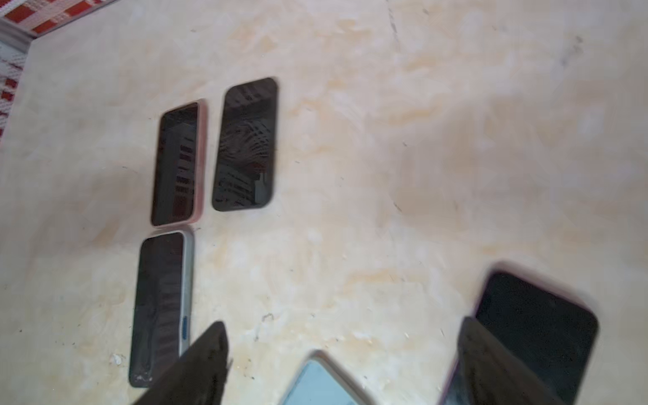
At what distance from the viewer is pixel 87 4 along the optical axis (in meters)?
0.593

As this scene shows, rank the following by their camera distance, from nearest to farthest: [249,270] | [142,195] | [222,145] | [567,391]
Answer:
[567,391], [249,270], [222,145], [142,195]

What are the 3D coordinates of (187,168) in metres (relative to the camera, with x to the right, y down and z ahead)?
(-0.165, -0.040, 0.353)

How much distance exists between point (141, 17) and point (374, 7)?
421mm

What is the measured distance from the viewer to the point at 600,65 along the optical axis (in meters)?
0.210

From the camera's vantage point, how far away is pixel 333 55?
0.312 m

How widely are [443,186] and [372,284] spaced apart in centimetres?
10.2

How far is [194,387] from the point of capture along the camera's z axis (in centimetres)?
8.1

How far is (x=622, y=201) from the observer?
193 mm

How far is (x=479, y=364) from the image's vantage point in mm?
84

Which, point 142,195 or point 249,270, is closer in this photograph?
point 249,270

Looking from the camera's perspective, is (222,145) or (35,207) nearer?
(222,145)

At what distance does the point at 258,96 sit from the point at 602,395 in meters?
0.378

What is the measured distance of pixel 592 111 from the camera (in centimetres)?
20.8

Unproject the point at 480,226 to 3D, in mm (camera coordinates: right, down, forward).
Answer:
(128, 17, 227)

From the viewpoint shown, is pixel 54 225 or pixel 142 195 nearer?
pixel 142 195

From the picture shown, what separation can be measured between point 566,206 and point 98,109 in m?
0.626

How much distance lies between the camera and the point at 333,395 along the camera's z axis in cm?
24.8

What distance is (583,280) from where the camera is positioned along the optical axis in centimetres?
19.6

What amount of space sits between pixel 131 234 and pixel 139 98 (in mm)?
195

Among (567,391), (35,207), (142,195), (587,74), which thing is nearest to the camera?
(567,391)

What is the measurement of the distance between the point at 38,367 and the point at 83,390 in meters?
0.094

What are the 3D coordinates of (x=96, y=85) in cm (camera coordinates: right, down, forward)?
(-38.4, -18.8, 48.8)
